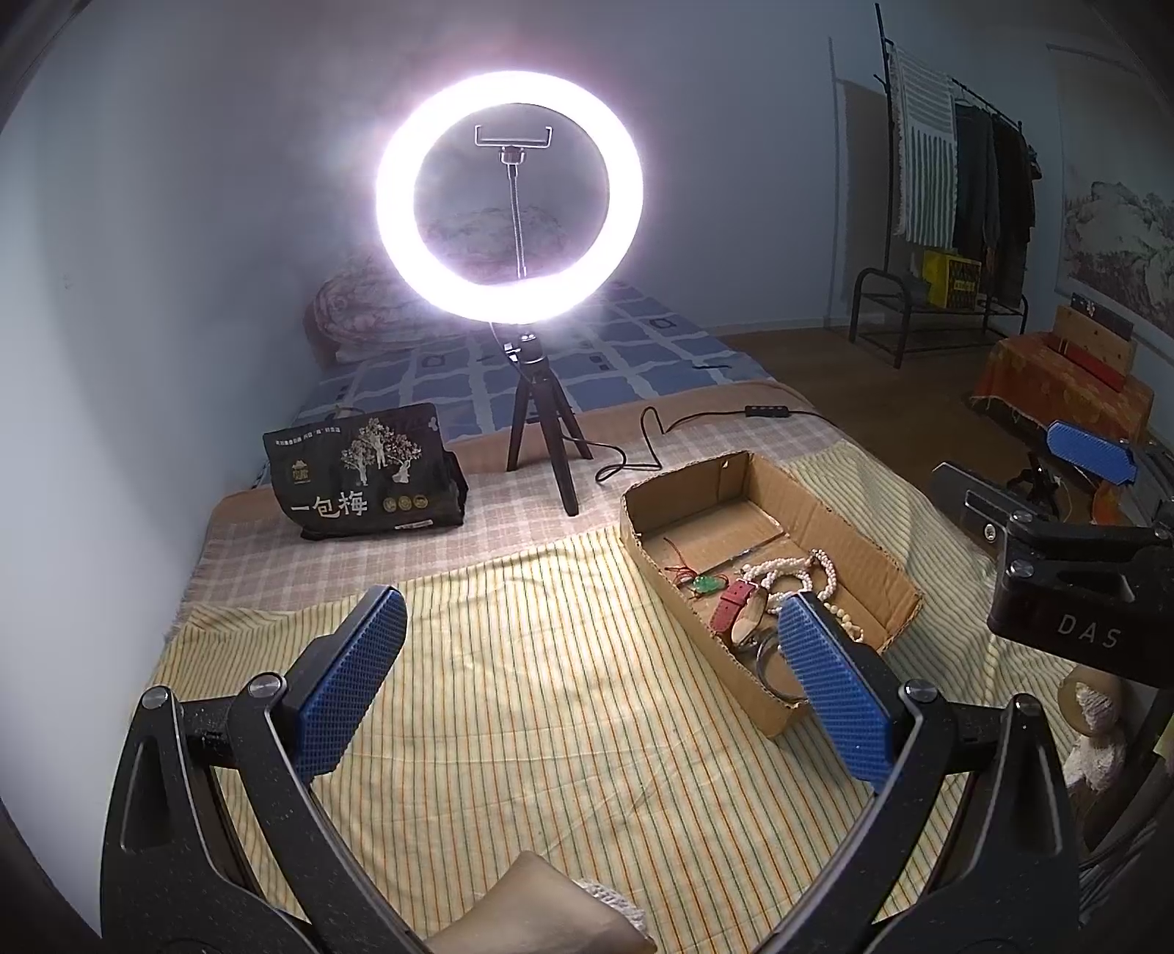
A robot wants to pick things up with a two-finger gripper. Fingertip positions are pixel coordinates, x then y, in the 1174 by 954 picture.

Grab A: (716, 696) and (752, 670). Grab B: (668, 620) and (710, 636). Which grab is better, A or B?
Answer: A

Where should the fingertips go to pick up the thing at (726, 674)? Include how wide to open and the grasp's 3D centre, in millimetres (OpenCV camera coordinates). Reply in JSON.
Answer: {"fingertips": [[679, 655], [715, 622]], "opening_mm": 43, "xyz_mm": [86, 136, 326]}

